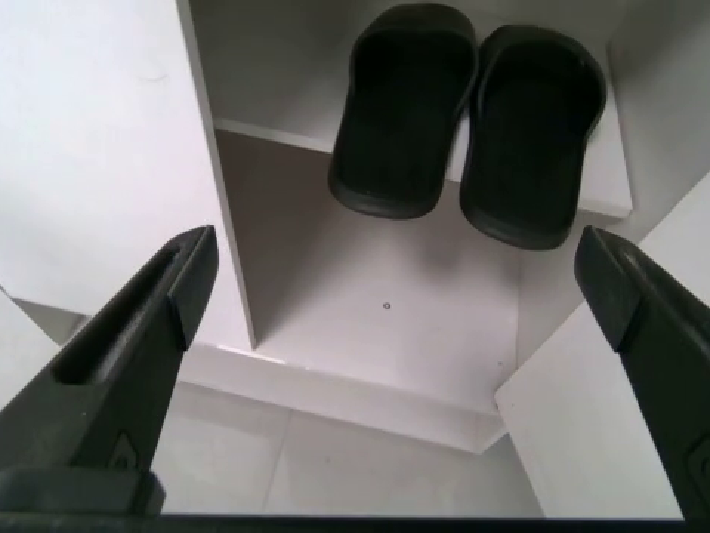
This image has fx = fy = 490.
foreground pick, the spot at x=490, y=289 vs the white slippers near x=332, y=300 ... Not in this picture.
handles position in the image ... No handles in view.
